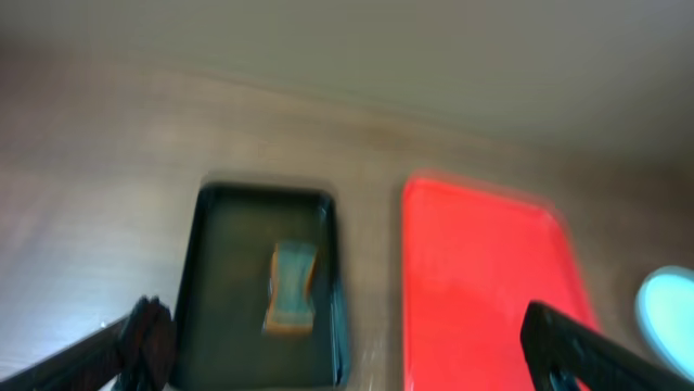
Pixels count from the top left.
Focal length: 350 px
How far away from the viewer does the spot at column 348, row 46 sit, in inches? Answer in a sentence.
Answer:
In this image, the depth of the spot at column 348, row 46 is roughly 24.1 in.
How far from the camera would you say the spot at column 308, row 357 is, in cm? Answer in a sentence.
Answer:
The spot at column 308, row 357 is at a depth of 40.0 cm.
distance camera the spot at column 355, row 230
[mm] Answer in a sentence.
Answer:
The depth of the spot at column 355, row 230 is 524 mm.
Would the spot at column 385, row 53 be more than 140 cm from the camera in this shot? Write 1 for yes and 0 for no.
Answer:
0
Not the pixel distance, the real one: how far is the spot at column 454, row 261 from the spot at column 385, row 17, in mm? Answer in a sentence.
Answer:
The spot at column 454, row 261 and the spot at column 385, row 17 are 405 mm apart.
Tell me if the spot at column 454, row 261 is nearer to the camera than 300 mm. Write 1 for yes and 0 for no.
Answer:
0
